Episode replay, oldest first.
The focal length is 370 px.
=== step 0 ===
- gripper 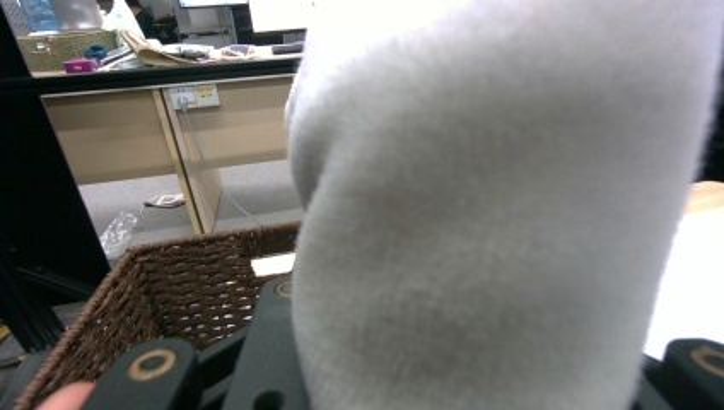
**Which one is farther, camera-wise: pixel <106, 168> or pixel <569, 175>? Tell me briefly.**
Pixel <106, 168> is farther.

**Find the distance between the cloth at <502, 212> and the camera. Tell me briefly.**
Roughly 49 millimetres.

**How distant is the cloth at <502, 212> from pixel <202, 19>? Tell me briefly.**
Estimated: 5006 millimetres.

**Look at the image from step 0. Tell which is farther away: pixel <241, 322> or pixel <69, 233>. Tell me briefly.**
The farther one is pixel <69, 233>.

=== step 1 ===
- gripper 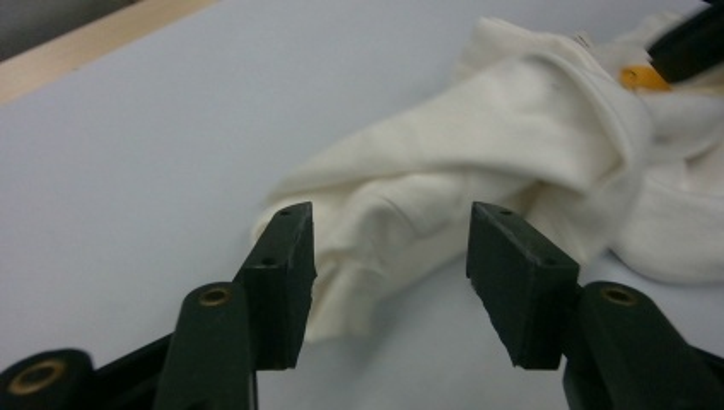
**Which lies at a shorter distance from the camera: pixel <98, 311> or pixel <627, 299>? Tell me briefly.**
Pixel <627, 299>, it seems.

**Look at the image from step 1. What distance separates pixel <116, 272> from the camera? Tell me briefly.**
Its depth is about 190 millimetres.

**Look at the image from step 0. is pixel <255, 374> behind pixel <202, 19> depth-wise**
No

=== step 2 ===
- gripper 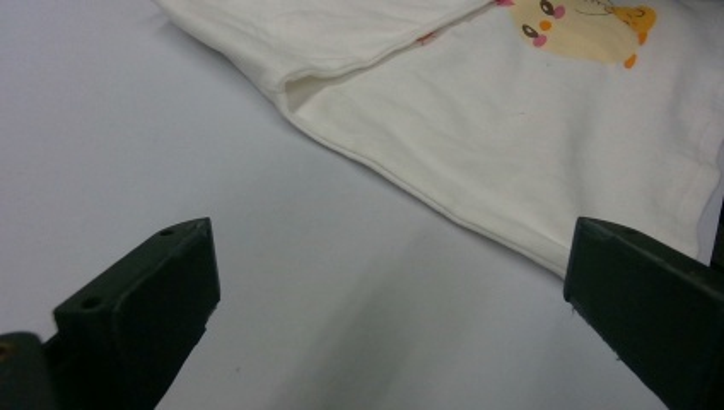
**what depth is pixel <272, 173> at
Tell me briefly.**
Depth: 190 millimetres.

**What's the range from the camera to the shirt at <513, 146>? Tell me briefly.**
Roughly 200 millimetres.

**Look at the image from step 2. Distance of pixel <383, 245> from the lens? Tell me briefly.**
Estimated at 170 millimetres.

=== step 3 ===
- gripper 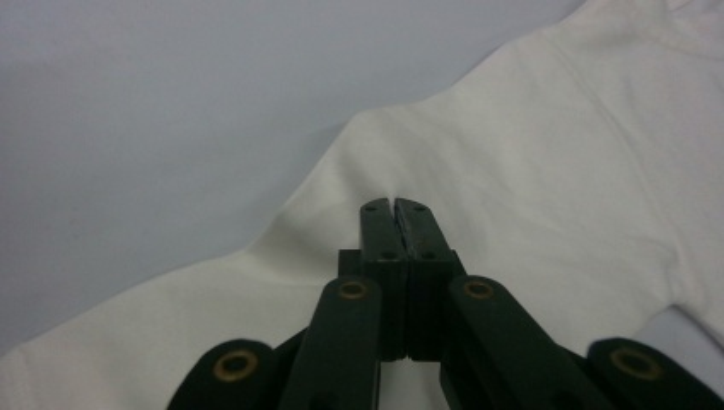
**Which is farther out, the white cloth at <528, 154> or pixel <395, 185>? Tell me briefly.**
The farther one is the white cloth at <528, 154>.

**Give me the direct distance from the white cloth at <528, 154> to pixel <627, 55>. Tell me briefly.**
79 millimetres or so.

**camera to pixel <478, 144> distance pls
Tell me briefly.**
Somewhere near 156 millimetres.

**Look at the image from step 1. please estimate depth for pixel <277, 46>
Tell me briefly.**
Roughly 291 millimetres from the viewpoint.

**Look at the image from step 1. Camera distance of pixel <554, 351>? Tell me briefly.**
73 millimetres from the camera.

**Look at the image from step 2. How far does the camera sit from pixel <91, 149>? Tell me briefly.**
195 millimetres.

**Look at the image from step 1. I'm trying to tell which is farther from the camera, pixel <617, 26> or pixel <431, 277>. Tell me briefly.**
Pixel <617, 26>, by depth.

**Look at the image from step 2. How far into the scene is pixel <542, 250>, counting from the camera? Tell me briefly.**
166 millimetres or so.

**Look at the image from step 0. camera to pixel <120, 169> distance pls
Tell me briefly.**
Pixel <120, 169> sits about 1505 millimetres away.

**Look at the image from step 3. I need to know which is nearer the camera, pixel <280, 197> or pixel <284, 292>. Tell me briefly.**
The nearer one is pixel <284, 292>.

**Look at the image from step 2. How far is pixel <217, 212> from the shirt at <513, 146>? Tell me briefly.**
They're about 157 millimetres apart.

